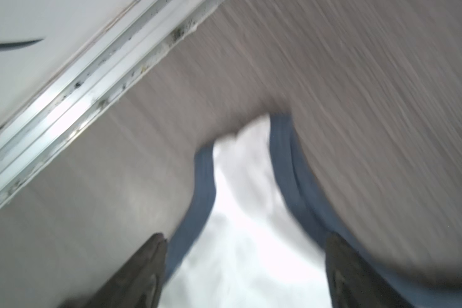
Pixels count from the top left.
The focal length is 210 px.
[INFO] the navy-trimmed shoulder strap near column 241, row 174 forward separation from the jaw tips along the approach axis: 7 centimetres
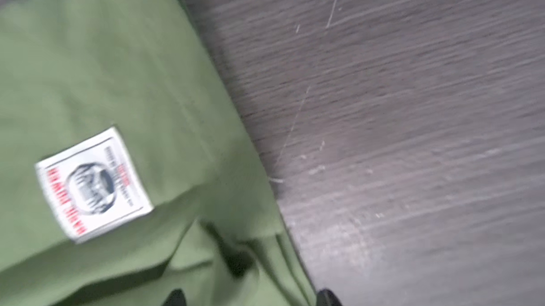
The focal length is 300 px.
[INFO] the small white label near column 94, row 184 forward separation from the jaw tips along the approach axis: 6 centimetres
